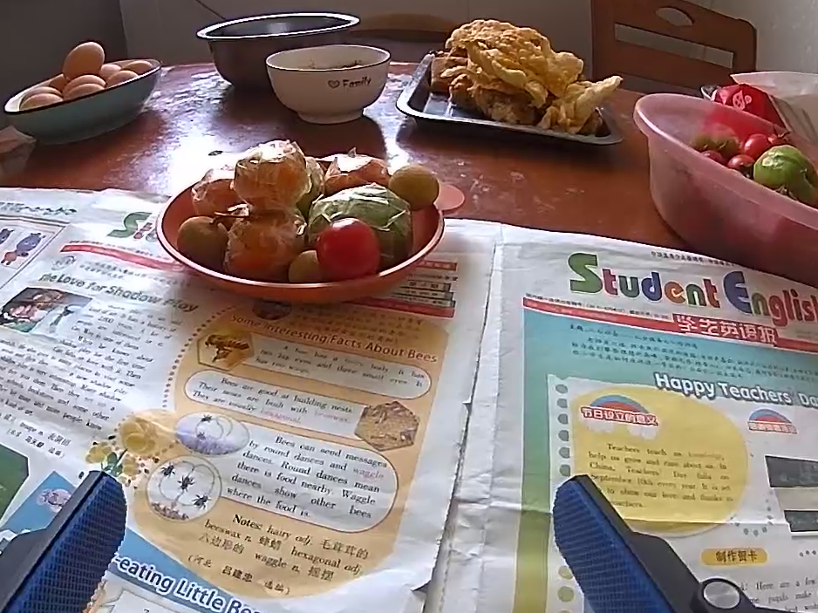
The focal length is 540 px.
the red tomato @ (346, 247) grasp width: 2.7 cm.
nearer the camera, the orange plate @ (429, 223) or the red tomato @ (346, 247): The red tomato.
the green fruit @ (782, 168) distance to camera: 22.7 cm.
